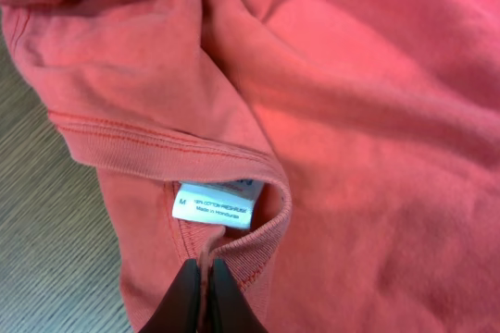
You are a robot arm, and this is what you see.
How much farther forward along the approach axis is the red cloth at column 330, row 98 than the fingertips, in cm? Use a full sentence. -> The gripper's remaining advance to be level with the red cloth at column 330, row 98 is 6.7cm.
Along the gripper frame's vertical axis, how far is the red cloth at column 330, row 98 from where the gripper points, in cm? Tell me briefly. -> Go 4.0cm up.
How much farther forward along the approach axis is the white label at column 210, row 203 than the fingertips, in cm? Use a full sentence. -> The gripper's remaining advance to be level with the white label at column 210, row 203 is 3.5cm.
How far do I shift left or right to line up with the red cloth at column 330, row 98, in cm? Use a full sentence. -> The horizontal offset in the image from the tool tip to the red cloth at column 330, row 98 is 5.7cm right.
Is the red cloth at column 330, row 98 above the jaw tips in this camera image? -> Yes.
